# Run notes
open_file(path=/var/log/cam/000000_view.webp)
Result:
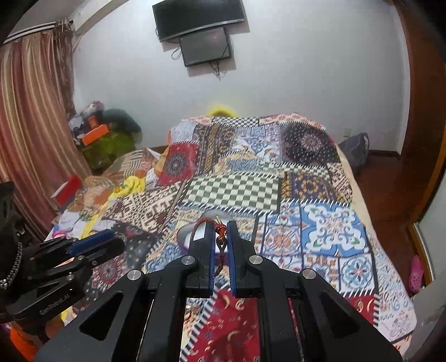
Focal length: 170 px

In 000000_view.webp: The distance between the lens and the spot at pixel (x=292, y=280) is 6 cm.
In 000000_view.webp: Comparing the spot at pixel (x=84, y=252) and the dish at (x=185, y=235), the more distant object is the dish at (x=185, y=235).
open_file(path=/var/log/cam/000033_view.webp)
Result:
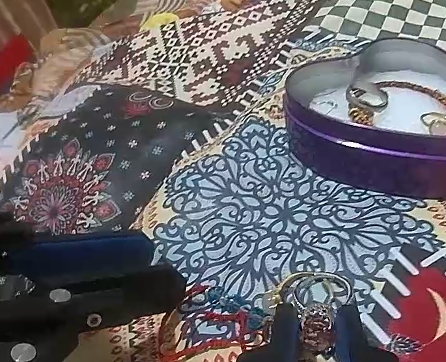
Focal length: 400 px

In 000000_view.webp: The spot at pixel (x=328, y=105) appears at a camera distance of 118 cm.
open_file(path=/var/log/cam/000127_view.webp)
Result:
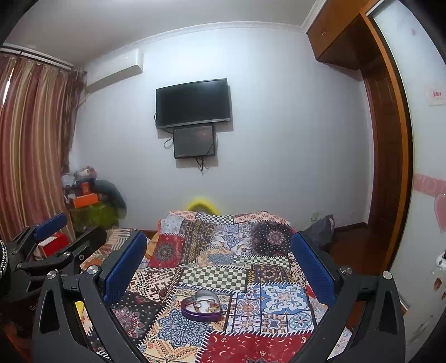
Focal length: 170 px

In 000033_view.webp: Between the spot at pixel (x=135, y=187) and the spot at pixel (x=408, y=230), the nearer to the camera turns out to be the spot at pixel (x=408, y=230).
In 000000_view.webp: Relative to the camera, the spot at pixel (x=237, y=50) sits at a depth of 108 cm.
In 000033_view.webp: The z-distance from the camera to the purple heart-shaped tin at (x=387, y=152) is 16 cm.
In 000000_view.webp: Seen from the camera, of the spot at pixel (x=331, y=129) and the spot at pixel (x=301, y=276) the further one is the spot at pixel (x=331, y=129).
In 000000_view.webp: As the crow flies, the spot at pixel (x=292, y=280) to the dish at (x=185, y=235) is 22 cm.
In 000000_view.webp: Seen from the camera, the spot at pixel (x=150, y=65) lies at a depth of 125 cm.
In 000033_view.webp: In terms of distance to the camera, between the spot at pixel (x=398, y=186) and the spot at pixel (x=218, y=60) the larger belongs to the spot at pixel (x=218, y=60).
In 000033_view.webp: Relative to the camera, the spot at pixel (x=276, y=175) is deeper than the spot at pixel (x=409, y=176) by 3 cm.
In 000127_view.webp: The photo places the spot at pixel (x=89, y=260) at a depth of 78 cm.
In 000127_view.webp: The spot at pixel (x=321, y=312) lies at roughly 28 cm from the camera.
